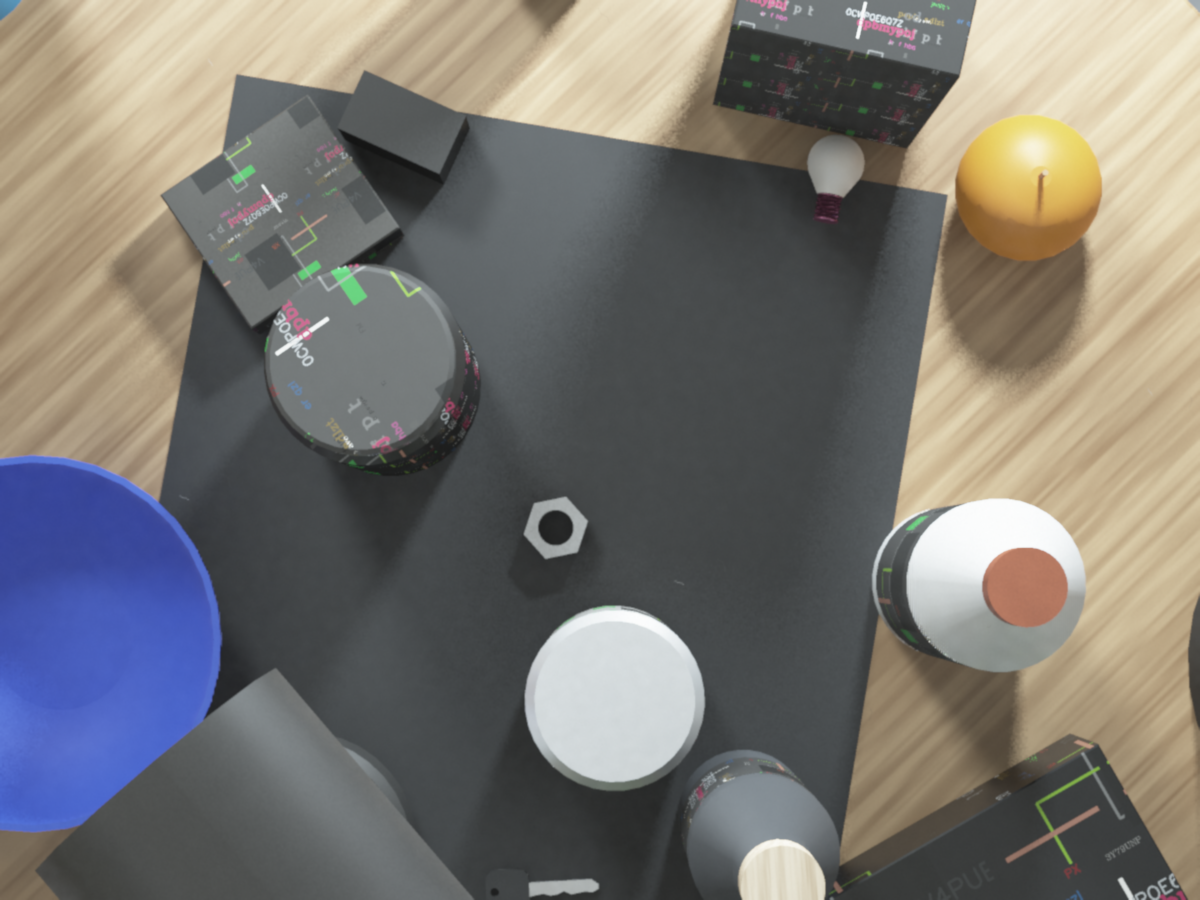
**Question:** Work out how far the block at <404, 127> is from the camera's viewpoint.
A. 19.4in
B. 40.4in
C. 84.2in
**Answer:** B

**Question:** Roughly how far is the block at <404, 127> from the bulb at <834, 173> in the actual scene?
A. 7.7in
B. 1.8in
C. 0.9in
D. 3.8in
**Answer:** A

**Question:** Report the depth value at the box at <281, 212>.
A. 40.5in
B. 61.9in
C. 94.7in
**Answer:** A

